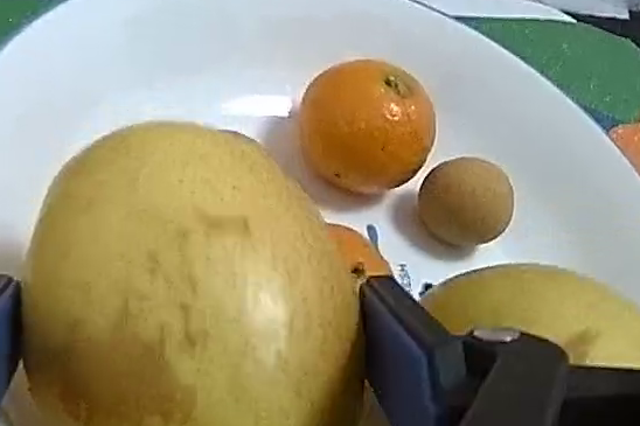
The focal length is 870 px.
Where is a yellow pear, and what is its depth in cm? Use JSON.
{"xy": [193, 358], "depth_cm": 11.8}
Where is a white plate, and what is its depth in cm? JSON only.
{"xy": [180, 42], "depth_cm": 24.5}
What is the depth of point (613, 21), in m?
1.591
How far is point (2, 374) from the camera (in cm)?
12.6
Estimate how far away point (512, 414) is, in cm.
8.0
